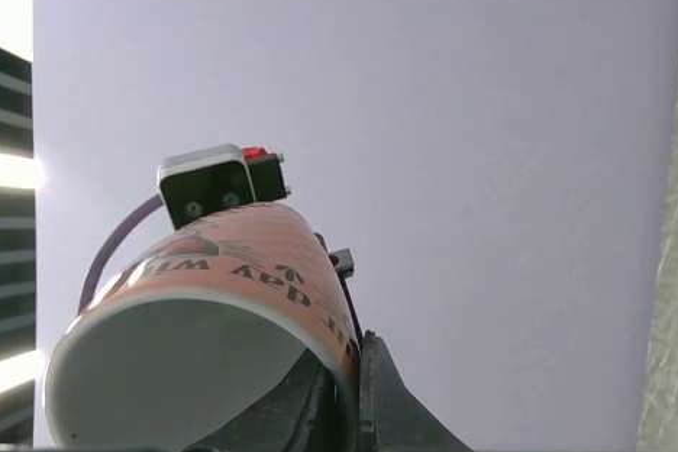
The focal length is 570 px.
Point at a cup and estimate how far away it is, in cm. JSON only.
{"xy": [204, 323], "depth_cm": 15.8}
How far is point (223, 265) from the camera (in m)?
0.118
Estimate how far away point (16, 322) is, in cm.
285.8
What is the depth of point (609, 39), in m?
0.737
